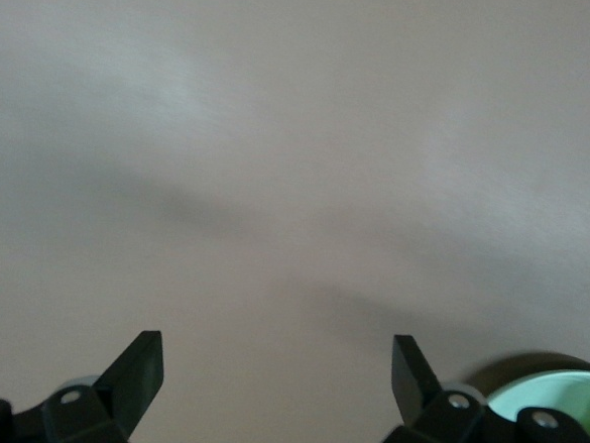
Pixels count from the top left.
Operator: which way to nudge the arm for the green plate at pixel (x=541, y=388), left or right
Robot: right
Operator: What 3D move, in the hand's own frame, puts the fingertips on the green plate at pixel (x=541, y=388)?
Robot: right 20.6 cm, down 10.2 cm, forward 14.7 cm
